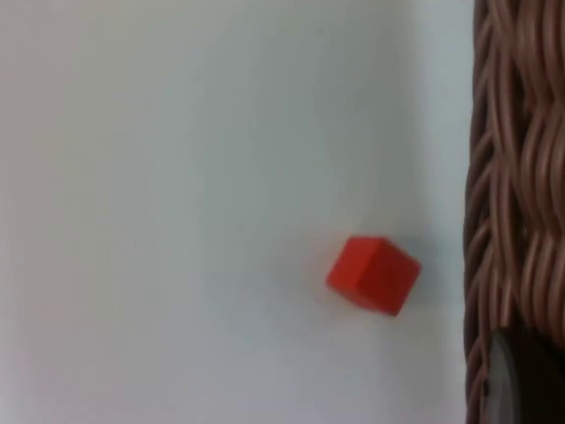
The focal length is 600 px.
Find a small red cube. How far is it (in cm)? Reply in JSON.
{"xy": [373, 274], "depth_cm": 30.4}
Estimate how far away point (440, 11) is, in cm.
36.8
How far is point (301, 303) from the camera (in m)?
0.314
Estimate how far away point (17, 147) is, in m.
0.256
